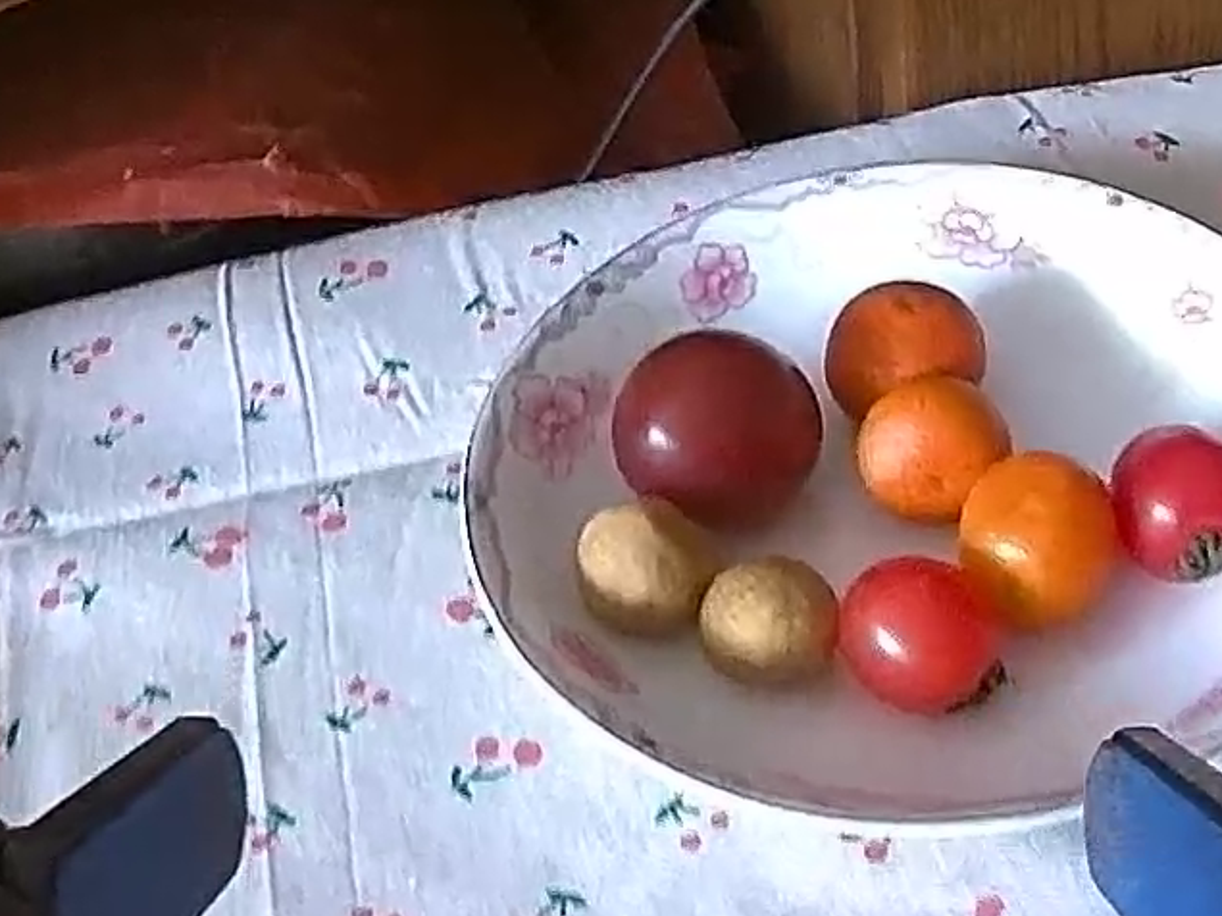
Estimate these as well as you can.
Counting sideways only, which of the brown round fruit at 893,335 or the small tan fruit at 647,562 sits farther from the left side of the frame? The brown round fruit.
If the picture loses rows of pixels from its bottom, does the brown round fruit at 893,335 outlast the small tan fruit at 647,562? Yes.
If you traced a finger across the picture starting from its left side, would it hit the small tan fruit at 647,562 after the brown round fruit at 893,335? No.
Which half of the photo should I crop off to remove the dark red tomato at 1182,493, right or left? Right.
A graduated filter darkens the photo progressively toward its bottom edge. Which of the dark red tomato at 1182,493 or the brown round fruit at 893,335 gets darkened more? The dark red tomato.
